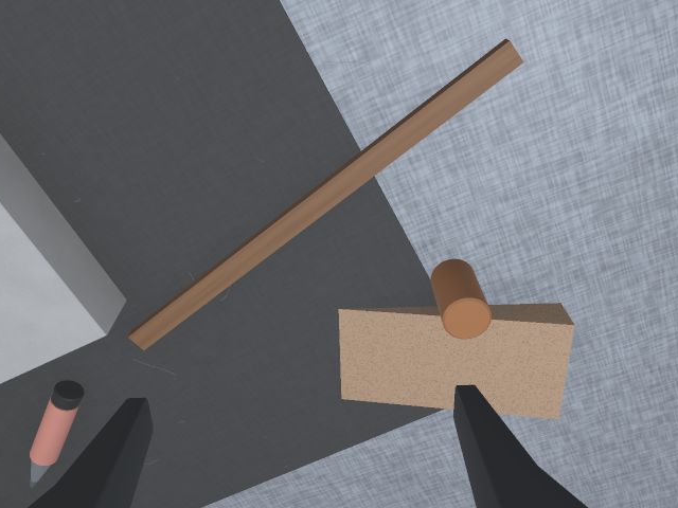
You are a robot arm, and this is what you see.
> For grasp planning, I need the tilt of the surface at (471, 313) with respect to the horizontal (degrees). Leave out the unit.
0
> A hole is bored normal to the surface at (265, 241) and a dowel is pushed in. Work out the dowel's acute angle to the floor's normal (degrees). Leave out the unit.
0
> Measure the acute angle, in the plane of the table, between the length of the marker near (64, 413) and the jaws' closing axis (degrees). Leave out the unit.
62
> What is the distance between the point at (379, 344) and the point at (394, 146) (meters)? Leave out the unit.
0.127
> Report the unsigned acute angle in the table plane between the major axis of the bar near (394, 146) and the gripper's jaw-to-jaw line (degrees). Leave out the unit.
38
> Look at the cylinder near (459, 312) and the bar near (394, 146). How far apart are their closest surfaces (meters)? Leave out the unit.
0.069
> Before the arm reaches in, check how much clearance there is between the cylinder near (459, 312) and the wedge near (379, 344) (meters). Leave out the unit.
0.007
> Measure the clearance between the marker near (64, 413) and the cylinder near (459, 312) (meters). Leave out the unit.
0.230
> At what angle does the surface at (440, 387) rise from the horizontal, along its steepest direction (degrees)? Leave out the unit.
10
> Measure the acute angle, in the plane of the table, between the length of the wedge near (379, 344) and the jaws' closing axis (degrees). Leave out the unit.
0
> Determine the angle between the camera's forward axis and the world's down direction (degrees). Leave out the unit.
27
